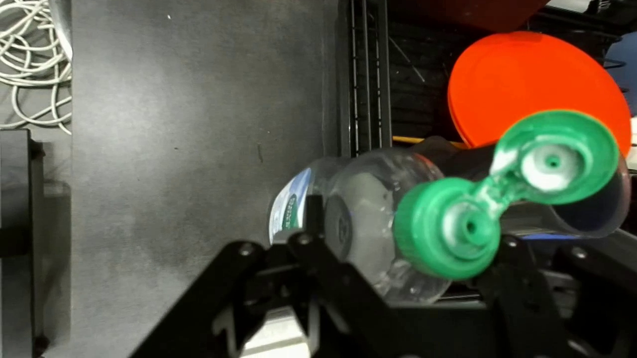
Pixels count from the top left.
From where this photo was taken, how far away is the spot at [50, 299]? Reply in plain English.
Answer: The range from the camera to the spot at [50, 299] is 998 mm.
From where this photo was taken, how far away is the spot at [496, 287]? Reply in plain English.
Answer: The range from the camera to the spot at [496, 287] is 95 mm.
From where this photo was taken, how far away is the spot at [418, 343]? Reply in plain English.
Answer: The range from the camera to the spot at [418, 343] is 72 mm.
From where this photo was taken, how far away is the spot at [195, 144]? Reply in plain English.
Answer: The range from the camera to the spot at [195, 144] is 307 mm.
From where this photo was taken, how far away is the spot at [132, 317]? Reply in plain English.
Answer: The range from the camera to the spot at [132, 317] is 271 mm.
